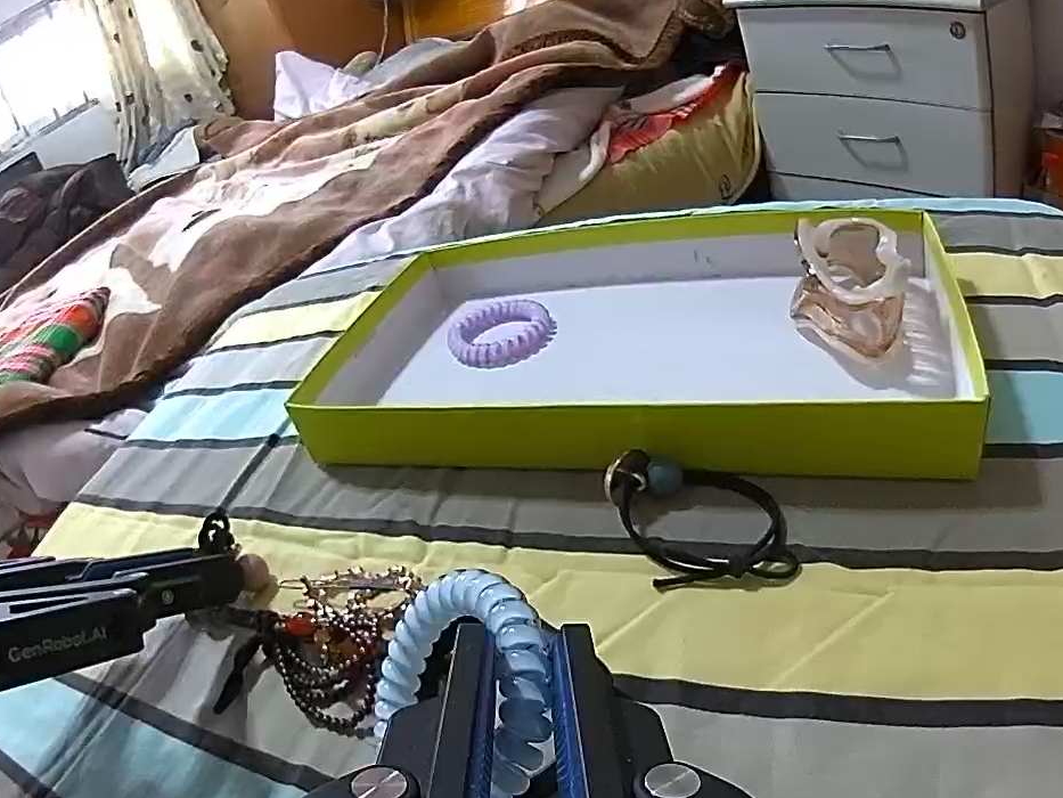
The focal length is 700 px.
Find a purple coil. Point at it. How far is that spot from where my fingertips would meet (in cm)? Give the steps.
Where the fingertips would meet: pixel (521, 665), depth ≈ 12.9 cm
Purple coil: pixel (466, 341), depth ≈ 35.4 cm
Ahead = object depth − fingertip depth = 35.4 − 12.9 = 22.5 cm
Right of the fingertips ≈ -2.6 cm
Down from the fingertips ≈ -10.3 cm
Total distance = √(ahead² + right² + down²) = √(22.5² + (-2.6)² + (-10.3)²) = 24.9 cm
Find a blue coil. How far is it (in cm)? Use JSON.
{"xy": [466, 593], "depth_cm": 14.0}
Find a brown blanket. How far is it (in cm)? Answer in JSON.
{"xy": [194, 249], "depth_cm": 87.1}
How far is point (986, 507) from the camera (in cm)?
18.9
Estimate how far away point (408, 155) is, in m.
0.968
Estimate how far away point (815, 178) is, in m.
0.961
